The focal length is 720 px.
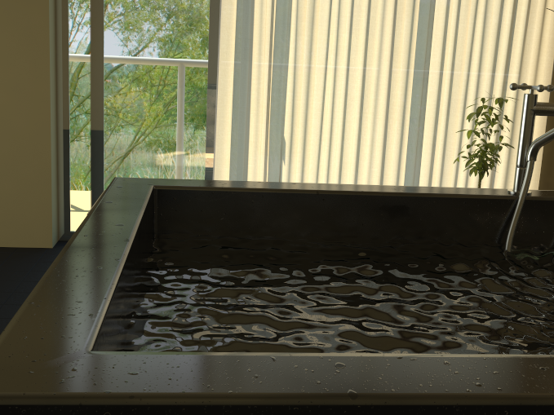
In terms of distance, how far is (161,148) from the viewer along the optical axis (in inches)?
153

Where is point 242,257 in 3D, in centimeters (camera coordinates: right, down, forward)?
(-7, 10, 144)

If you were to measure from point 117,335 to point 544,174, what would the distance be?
3.50 m

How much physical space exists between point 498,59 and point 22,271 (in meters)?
2.60

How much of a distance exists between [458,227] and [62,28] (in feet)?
9.02

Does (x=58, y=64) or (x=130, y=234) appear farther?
(x=58, y=64)

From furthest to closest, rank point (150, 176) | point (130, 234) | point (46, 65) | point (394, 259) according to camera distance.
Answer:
point (150, 176)
point (46, 65)
point (394, 259)
point (130, 234)

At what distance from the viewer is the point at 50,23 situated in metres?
3.58

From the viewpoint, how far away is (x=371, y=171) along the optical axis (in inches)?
150

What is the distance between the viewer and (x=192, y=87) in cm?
385

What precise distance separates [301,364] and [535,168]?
353 cm

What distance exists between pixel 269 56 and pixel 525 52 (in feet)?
4.36

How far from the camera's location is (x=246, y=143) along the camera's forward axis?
146 inches

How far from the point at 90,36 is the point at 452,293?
2.96 m

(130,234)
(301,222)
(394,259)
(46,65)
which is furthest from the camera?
(46,65)

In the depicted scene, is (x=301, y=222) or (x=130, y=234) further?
(x=301, y=222)

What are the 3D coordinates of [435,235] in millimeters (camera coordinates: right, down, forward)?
(353, 62, 1621)

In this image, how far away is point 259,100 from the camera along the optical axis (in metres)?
3.68

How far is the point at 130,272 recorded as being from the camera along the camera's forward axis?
105 centimetres

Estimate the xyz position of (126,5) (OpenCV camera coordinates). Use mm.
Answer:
(-776, -1045, 3724)

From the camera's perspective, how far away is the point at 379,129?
3784 millimetres

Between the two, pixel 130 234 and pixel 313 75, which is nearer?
pixel 130 234

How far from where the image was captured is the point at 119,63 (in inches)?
149
